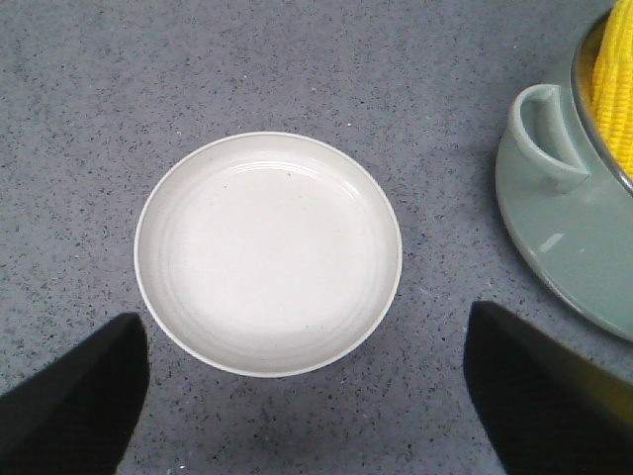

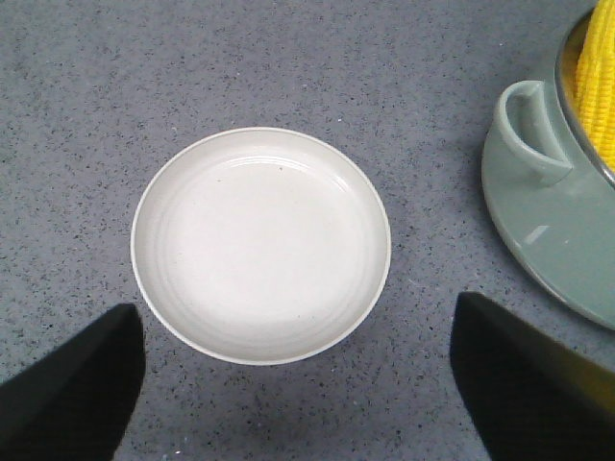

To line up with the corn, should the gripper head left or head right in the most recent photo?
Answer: right
